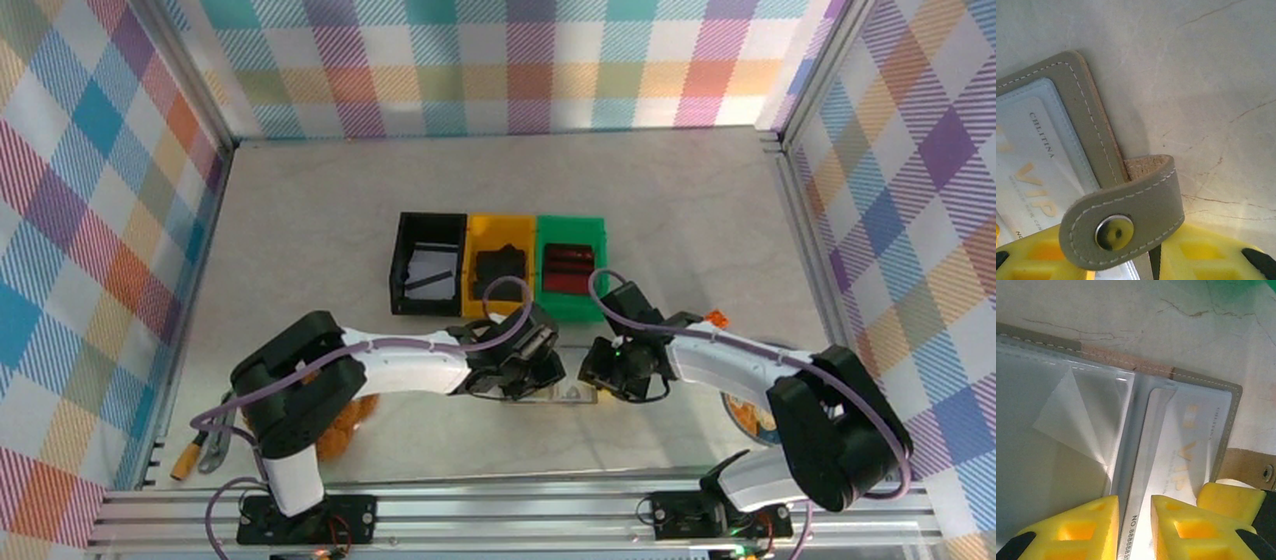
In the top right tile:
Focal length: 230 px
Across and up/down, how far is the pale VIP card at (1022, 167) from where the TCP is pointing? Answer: Shift 4.1 cm left and 2.1 cm up.
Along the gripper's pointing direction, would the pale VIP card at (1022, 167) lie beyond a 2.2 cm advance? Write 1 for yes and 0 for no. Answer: 0
